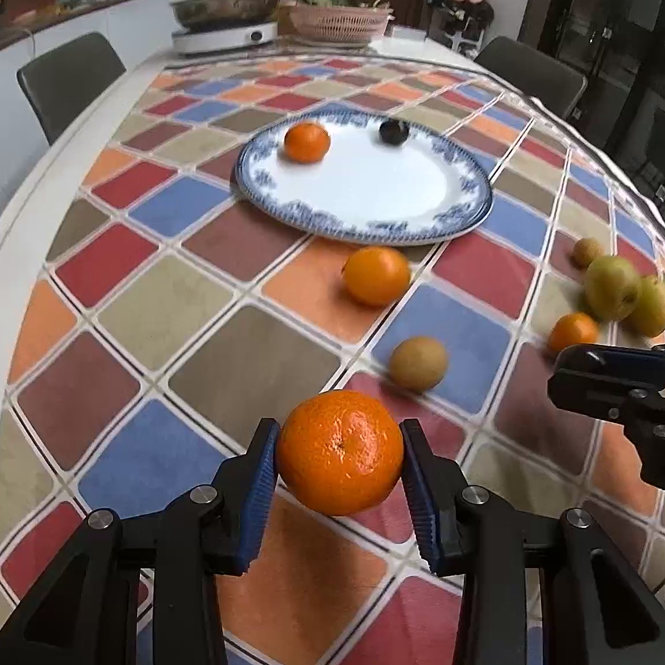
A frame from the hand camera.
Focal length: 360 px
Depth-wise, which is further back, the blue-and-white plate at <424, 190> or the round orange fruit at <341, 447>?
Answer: The blue-and-white plate is the farther one.
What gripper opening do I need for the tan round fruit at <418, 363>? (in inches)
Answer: 1.1 inches, roughly.
